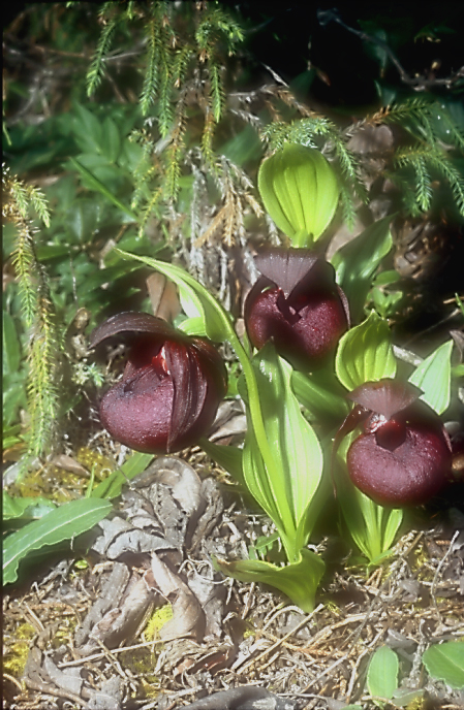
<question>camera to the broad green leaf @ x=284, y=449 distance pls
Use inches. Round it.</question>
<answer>17 in</answer>
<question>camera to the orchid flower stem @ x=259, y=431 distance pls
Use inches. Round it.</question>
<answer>15 in</answer>
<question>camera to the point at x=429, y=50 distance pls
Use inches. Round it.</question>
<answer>23 in</answer>
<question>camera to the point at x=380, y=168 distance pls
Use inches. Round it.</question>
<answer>22 in</answer>
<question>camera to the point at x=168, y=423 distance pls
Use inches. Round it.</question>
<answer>16 in</answer>
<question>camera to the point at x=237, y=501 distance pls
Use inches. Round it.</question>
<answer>19 in</answer>
